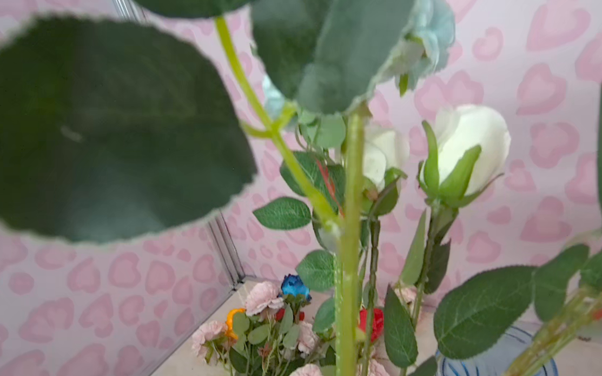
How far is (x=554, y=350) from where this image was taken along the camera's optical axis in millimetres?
152

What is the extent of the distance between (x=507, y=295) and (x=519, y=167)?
413 millimetres

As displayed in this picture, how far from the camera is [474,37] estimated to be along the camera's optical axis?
492 millimetres

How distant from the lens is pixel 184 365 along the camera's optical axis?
72.9 cm

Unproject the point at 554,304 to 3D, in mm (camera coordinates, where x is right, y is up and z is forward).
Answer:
(95, -41, 121)

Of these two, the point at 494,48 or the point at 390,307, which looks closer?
the point at 390,307

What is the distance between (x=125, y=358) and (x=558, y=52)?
0.925m

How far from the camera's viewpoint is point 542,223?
51.4 centimetres

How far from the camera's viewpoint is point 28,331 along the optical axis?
667mm

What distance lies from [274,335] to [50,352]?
1.324ft

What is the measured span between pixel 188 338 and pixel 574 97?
85.6cm

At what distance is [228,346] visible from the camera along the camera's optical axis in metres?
0.710

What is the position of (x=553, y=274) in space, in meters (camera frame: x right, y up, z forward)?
(0.089, -0.028, 0.116)

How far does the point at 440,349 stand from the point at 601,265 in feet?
0.294

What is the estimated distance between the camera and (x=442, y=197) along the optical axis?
0.216 metres

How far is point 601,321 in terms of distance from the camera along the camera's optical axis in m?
0.142

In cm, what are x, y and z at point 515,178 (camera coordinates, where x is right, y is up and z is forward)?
(32.6, 1.3, 51.8)

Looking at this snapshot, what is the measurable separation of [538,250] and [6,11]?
3.023 feet

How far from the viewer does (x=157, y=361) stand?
0.838 m
